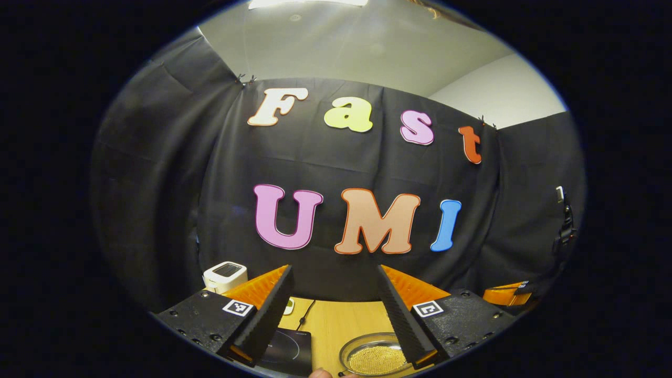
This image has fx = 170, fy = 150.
The point at (203, 201) appears at a camera distance of 0.633 metres.
The point at (203, 201) and the point at (264, 136) sit about 0.474 metres from each other.
The image puts the point at (264, 136) at a depth of 0.679 metres.
Measured from the camera, the point at (347, 135) is 0.680 metres away.
